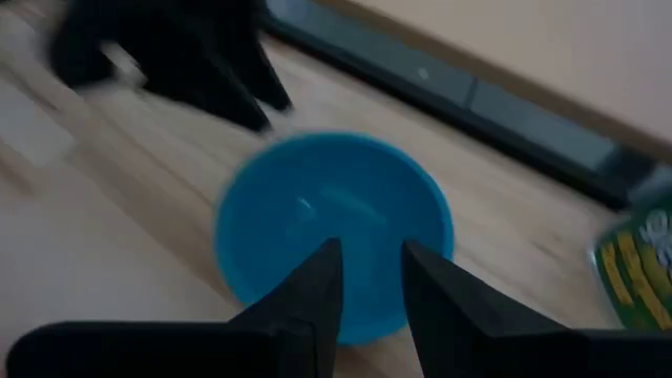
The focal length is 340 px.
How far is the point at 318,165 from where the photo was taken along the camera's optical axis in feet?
0.900

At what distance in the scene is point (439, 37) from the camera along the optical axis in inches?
16.38

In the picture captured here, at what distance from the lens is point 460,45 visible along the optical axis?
0.407 m

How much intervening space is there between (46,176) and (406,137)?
346 mm

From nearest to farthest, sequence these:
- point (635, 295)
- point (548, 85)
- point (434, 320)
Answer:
point (434, 320) < point (635, 295) < point (548, 85)

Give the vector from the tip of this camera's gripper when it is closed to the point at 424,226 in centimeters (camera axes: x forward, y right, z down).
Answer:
(14.5, 5.4, 0.8)

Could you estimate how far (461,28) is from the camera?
0.432 metres

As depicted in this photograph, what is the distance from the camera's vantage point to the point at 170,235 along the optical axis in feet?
0.918

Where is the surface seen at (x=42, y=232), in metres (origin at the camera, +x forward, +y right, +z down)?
(0.275, -0.241, 0.034)

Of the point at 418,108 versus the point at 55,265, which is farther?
the point at 418,108

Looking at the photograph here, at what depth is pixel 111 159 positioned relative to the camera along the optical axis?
0.324 m

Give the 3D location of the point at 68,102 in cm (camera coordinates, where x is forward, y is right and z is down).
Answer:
(36.6, -29.2, -9.5)

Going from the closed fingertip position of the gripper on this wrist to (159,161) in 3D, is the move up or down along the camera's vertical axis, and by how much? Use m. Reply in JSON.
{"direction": "up", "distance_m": 0.047}

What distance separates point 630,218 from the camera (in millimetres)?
247

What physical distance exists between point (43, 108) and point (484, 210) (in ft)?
1.515

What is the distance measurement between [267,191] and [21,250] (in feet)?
0.657

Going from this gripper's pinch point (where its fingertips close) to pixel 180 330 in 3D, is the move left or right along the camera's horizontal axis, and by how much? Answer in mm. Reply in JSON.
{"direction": "left", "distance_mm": 27}

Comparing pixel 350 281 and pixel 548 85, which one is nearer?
pixel 350 281

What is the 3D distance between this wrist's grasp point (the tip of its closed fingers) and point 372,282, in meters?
0.156

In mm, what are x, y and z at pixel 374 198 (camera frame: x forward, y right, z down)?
(279, 30, 7)

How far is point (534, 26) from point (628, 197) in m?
0.264

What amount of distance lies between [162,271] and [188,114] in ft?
0.585

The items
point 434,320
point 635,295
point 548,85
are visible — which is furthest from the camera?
point 548,85

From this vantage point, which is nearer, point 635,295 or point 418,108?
point 635,295

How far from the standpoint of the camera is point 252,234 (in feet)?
0.811

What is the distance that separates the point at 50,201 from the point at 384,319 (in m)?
0.299

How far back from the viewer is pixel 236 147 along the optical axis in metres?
0.341
